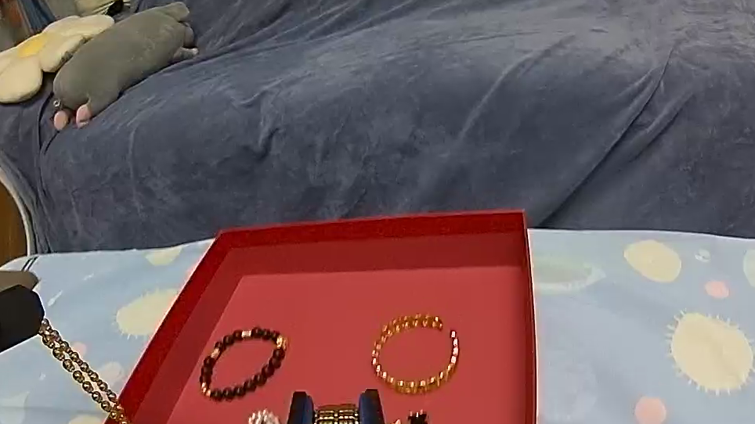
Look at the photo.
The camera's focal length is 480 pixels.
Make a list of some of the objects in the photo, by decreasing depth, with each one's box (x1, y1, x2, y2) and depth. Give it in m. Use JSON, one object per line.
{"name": "gray plush toy", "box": [53, 2, 197, 130], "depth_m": 1.077}
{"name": "gold ring", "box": [371, 314, 460, 395], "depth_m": 0.322}

